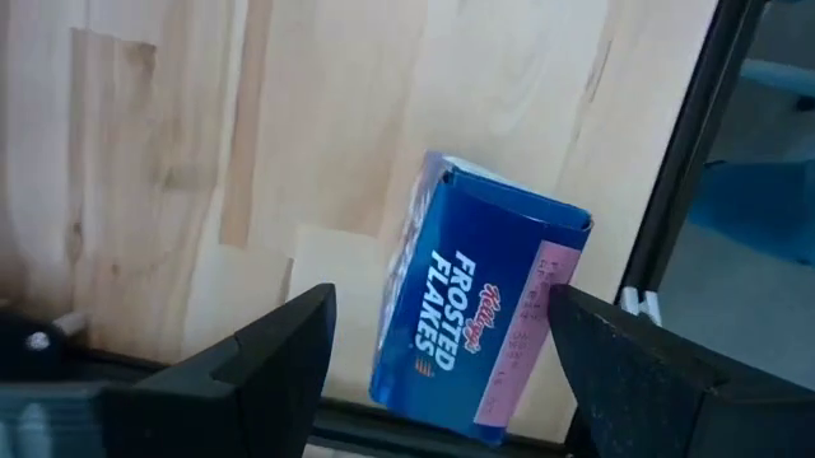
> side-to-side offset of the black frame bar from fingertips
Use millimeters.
135 mm to the right or so.
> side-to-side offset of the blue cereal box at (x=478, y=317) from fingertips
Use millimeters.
8 mm to the right or so.
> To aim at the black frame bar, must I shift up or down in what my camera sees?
Go up to aim at the black frame bar.
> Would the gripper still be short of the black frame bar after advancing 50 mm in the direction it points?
yep
